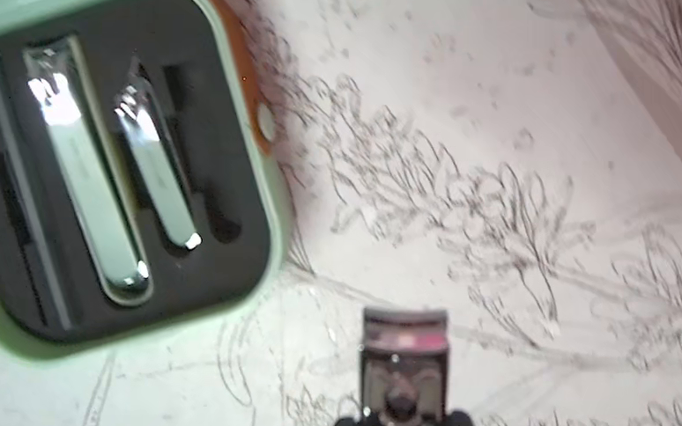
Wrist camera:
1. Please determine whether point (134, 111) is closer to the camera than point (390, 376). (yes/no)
No.
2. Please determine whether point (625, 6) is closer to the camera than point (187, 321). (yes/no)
Yes.
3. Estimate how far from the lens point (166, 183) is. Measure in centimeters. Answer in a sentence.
Point (166, 183) is at a depth of 20.6 cm.
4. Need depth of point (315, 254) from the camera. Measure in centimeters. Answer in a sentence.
Looking through the camera, point (315, 254) is about 21.5 cm away.
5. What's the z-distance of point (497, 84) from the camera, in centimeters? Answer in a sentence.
Relative to the camera, point (497, 84) sits at a depth of 19.3 cm.
